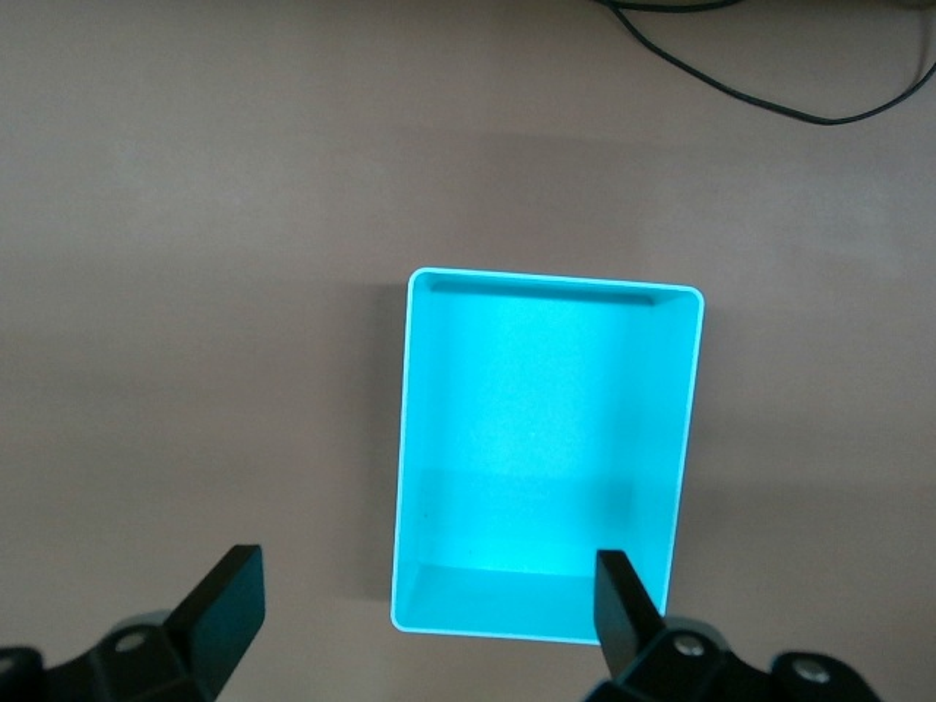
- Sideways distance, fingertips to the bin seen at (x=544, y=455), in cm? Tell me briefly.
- 8.9 centimeters to the right, roughly.
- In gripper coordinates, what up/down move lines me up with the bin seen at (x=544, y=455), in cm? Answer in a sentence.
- Move the gripper 9.2 centimeters down.
